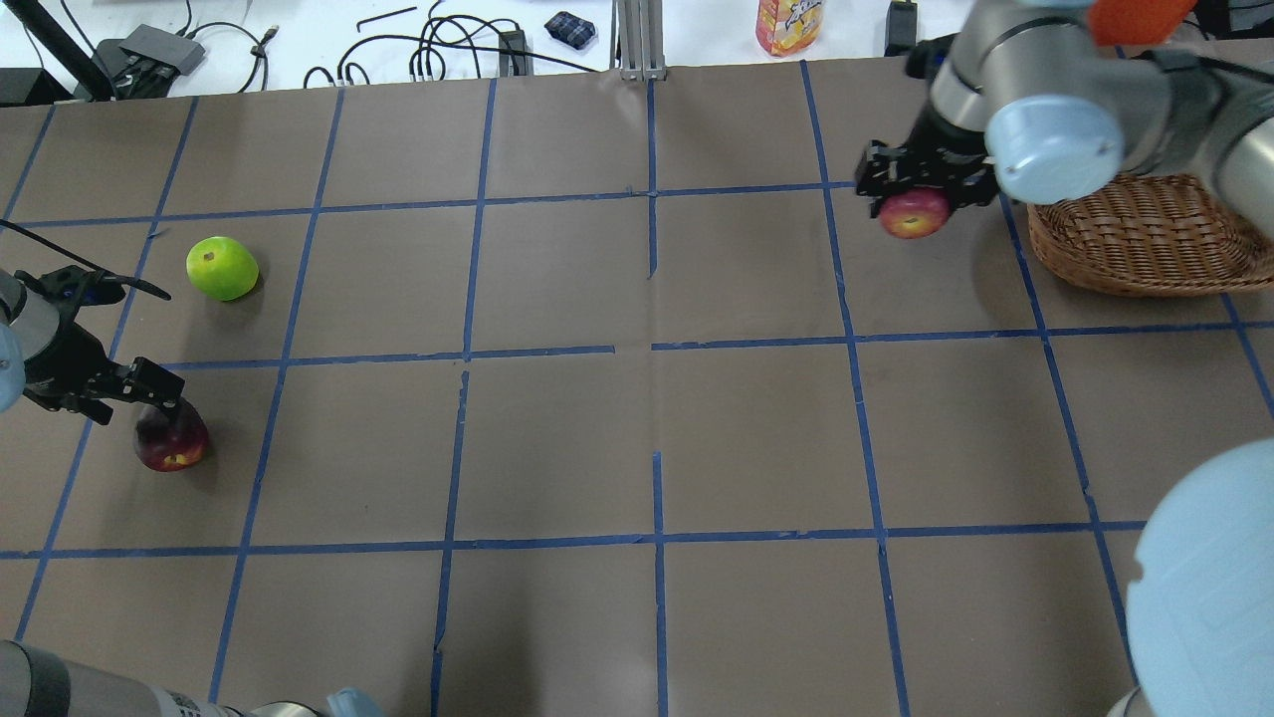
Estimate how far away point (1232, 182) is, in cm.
44.6
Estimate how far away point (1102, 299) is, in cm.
87.2
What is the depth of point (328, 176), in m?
1.03
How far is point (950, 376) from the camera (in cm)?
84.4
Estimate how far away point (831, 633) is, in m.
0.74
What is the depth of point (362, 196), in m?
1.01
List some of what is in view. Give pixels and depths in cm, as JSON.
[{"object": "orange juice bottle", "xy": [782, 27], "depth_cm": 116.6}, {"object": "dark blue small pouch", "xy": [575, 31], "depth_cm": 120.6}, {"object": "aluminium frame post", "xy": [641, 22], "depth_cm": 97.6}, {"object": "black allen key", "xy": [403, 11], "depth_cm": 128.4}]
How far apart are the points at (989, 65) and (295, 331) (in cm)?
84.6
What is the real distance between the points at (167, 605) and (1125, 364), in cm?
114.8
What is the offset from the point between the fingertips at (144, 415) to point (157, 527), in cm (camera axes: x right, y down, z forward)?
0.9, 13.3, 0.9
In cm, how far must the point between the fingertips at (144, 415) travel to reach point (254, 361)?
13.5
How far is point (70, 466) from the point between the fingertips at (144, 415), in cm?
14.9
